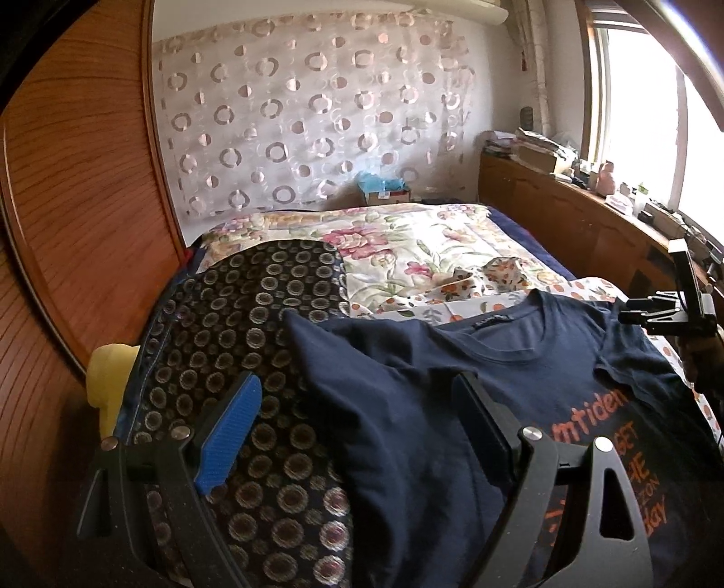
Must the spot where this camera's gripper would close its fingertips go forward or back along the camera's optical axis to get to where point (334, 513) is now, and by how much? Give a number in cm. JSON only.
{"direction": "back", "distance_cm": 1.9}

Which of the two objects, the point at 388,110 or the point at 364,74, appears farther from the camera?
the point at 388,110

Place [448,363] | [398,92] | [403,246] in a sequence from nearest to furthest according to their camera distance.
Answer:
[448,363] < [403,246] < [398,92]

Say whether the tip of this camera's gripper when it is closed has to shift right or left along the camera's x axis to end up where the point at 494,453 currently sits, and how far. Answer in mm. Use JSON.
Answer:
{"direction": "right", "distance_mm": 42}

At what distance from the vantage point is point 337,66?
1.292m

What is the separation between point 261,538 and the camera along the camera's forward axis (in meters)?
0.094

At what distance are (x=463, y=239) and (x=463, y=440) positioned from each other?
1.001m

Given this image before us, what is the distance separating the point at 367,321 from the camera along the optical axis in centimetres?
21.9

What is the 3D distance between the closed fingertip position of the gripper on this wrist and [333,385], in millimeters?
19

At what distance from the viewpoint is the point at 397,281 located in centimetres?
82.4

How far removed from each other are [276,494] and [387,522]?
0.196ft

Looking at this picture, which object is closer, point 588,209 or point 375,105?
point 588,209

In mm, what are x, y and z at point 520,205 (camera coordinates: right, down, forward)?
(1104, -672, 1560)

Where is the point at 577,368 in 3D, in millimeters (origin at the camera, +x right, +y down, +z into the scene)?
(248, 70, 235)

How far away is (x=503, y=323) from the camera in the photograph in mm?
296

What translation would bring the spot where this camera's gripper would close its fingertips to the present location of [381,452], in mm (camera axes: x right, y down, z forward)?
(14, 45, 7)

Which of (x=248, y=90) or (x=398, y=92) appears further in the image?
(x=398, y=92)

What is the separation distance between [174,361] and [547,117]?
92.29 inches

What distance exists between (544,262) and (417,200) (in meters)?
1.186

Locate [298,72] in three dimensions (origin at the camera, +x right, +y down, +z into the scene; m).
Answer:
(-0.353, -1.449, 1.268)

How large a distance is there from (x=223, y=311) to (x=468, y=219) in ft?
4.126

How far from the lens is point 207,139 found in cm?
138.8

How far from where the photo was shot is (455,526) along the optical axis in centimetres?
13.7

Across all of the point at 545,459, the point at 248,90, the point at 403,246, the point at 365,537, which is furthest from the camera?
the point at 248,90

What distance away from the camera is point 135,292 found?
634mm

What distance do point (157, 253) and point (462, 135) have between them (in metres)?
2.023

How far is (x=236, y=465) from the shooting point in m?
0.129
